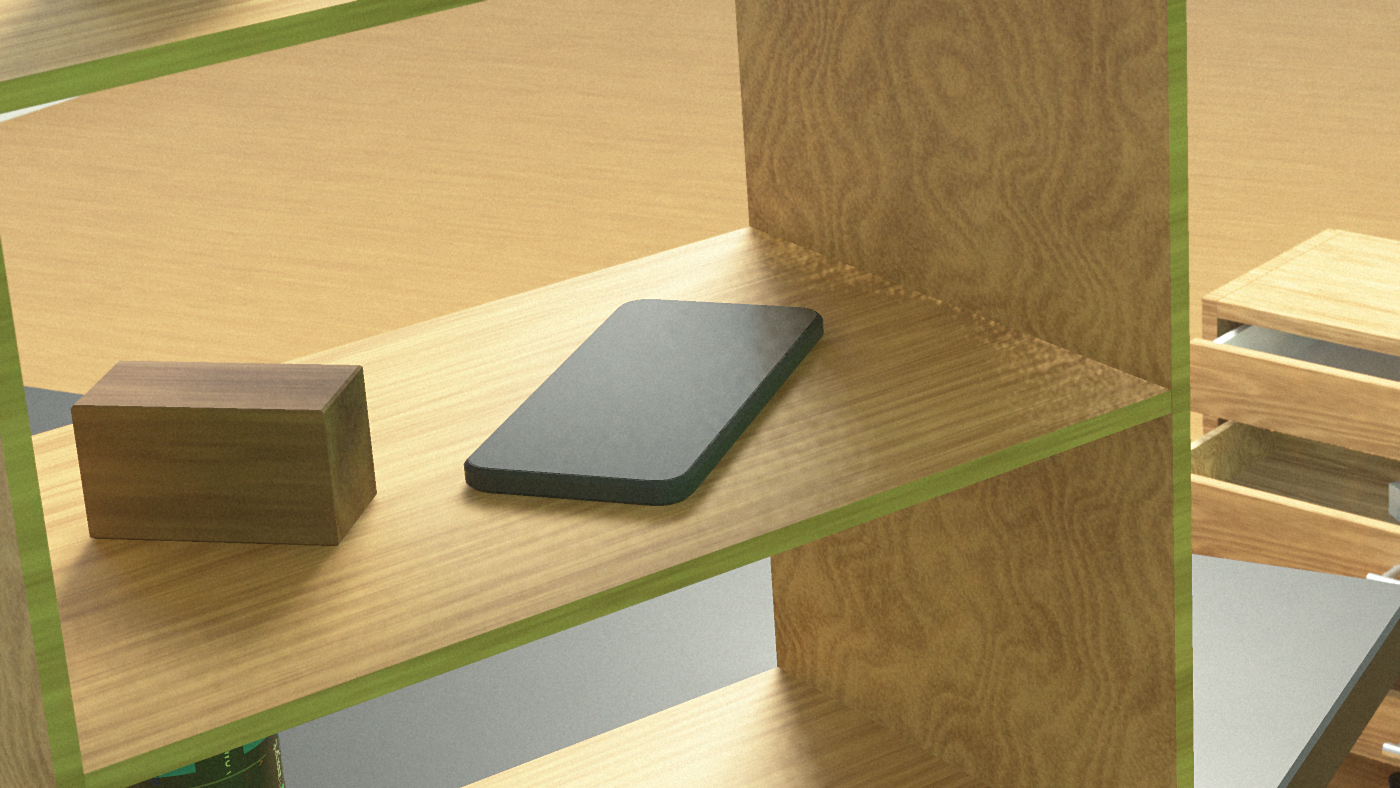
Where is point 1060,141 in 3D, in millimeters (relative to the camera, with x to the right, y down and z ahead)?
(116, -81, 1024)

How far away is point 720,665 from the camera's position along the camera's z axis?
127.8 cm

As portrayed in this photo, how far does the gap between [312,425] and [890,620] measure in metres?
0.322

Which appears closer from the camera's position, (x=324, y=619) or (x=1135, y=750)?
(x=324, y=619)

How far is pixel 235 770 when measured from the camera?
1.021 meters

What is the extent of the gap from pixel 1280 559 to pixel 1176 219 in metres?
1.674

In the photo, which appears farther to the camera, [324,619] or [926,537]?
[926,537]

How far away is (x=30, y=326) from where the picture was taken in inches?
164.34

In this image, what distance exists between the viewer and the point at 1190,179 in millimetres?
4422

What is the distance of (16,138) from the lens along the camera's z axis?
196.46 inches

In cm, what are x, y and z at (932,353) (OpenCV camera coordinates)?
(7.7, -1.3, 105.5)

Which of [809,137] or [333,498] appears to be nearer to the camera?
[333,498]

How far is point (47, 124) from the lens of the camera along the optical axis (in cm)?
505.2

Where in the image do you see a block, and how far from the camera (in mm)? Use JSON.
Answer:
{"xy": [225, 452], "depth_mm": 936}

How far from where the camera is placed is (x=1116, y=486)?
104.8 cm

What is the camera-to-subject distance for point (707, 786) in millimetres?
1169

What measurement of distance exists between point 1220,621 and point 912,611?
6.99 inches

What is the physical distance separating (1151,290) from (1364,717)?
1.029ft
